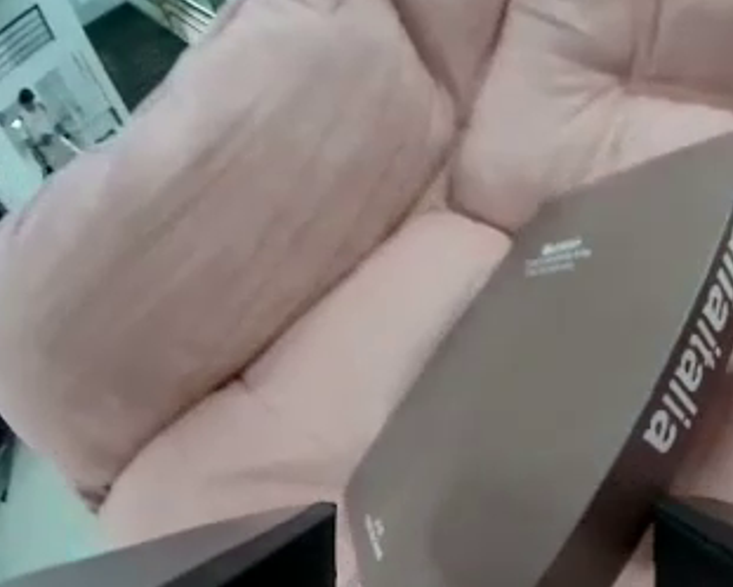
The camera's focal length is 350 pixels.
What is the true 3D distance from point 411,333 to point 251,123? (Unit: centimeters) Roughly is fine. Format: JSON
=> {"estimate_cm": 16}
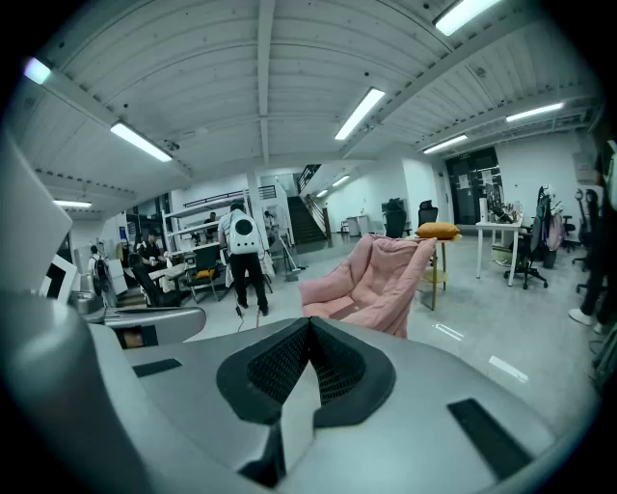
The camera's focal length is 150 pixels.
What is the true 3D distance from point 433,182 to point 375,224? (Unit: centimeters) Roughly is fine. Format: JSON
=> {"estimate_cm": 226}
